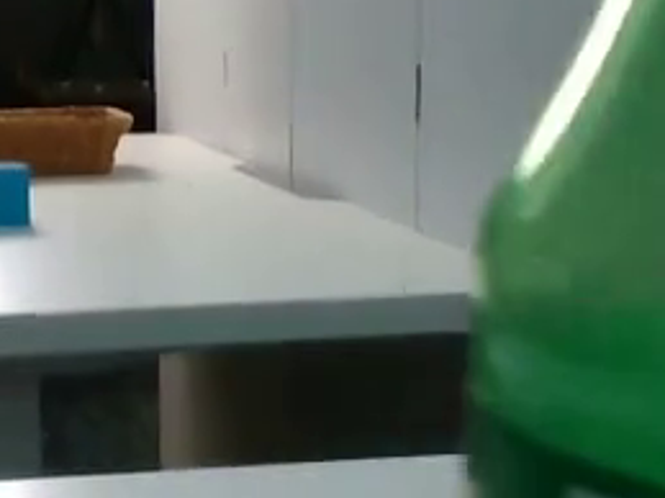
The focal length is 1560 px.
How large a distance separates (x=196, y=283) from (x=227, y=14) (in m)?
0.887

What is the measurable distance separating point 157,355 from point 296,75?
682mm

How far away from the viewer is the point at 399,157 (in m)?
1.293

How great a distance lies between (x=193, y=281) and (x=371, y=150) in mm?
386

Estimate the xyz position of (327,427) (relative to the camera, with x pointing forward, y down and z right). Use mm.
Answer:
(1346, 154, -4)

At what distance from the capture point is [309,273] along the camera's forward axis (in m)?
1.043

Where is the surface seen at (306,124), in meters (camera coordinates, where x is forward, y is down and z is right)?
(1.546, -0.123, -0.025)

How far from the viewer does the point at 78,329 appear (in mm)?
902

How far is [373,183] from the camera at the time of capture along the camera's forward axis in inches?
53.60

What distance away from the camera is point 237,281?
3.334 feet

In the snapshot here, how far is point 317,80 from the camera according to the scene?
149.9 cm

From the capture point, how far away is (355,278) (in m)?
1.023

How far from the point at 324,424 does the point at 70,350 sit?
48.4cm

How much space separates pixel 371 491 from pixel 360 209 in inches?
31.58

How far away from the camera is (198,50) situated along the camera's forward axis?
2004 millimetres

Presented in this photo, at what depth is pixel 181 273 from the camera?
1.035m

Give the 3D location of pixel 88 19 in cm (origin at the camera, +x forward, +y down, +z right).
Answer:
(419.5, -62.0, -65.6)
